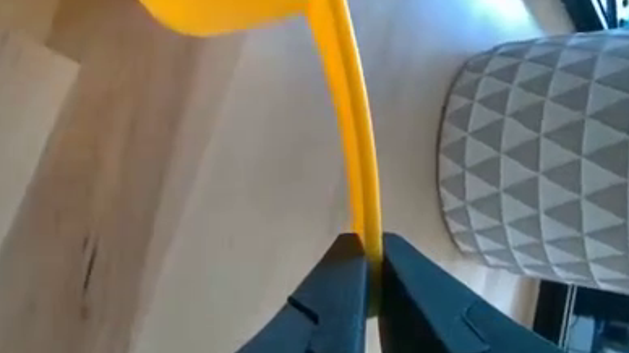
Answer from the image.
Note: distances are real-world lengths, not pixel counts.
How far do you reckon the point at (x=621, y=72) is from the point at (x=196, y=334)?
roughly 19.8 centimeters

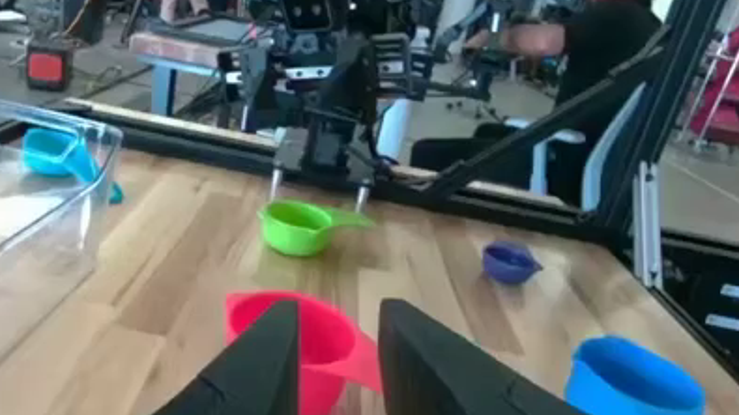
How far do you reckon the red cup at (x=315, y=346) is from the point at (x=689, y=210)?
roughly 346.5 centimeters

